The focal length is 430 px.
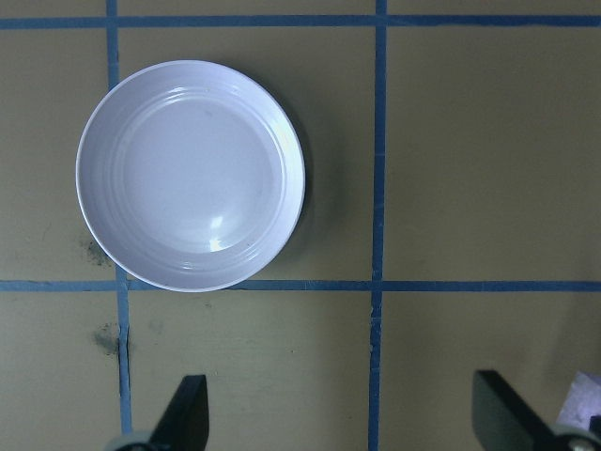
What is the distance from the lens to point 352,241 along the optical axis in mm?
406

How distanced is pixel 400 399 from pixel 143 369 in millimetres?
250

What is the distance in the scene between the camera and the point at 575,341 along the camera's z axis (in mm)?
410

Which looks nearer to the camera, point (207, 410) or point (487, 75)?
point (207, 410)

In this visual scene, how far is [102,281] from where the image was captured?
41.4 cm

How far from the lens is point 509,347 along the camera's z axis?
0.411 metres

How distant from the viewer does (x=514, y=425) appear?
0.116m

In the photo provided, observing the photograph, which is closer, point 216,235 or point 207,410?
point 207,410

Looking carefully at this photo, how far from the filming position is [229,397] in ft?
1.381

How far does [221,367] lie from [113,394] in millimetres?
110

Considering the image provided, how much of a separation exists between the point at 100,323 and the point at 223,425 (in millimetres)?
154

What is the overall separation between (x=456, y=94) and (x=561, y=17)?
11.4 cm

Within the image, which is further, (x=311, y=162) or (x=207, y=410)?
(x=311, y=162)

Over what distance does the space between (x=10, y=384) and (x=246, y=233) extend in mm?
280

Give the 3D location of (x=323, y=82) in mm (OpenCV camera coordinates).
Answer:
(16, -128, 394)

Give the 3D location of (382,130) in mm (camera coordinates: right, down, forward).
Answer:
(70, -85, 397)

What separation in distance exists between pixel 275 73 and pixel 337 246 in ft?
0.552

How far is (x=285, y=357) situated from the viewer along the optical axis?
1.366 ft

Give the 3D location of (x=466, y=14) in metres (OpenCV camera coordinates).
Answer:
(0.144, -0.186, 0.387)

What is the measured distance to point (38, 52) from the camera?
1.302ft

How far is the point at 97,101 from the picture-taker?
400mm
